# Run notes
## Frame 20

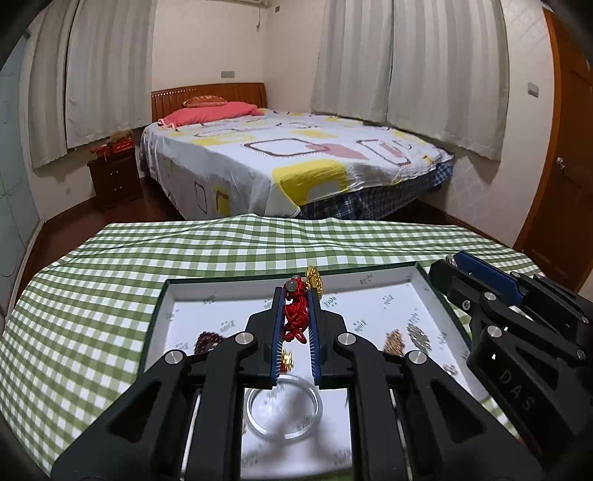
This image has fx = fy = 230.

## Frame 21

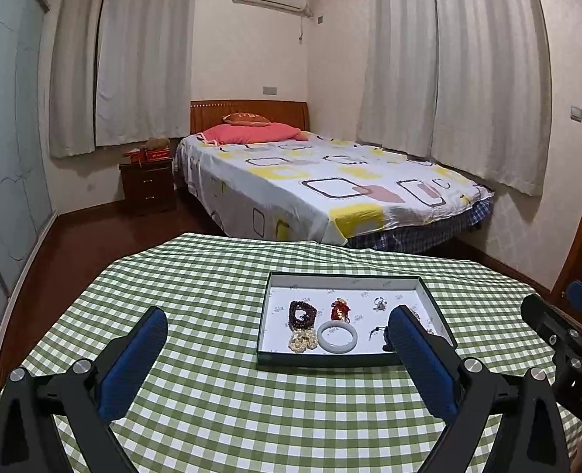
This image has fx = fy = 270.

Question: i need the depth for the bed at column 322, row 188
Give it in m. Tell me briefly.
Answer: It's 0.98 m away.

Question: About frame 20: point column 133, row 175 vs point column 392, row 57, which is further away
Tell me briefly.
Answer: The farther one is point column 133, row 175.

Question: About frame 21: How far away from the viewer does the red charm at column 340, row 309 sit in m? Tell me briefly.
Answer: 0.50 m or so.

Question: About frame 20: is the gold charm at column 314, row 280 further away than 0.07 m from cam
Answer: Yes.

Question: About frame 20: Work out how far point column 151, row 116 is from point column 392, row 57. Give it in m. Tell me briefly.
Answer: Best guess: 2.16 m.

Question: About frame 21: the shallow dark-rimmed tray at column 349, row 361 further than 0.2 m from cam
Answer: Yes.

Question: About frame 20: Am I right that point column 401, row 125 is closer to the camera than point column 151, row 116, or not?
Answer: Yes.

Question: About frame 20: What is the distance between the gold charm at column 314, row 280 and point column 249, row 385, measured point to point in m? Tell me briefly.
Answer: roughly 0.08 m

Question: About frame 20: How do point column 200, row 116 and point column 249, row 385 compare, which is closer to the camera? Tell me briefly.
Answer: Point column 249, row 385 is in front.

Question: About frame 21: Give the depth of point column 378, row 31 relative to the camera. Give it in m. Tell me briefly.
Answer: Looks like 1.71 m.

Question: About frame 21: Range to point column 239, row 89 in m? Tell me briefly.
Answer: Its depth is about 2.45 m.

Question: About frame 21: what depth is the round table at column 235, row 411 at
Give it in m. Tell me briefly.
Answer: Somewhere near 0.30 m.

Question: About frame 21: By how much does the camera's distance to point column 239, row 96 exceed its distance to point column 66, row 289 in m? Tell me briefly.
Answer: It's 1.35 m farther away.

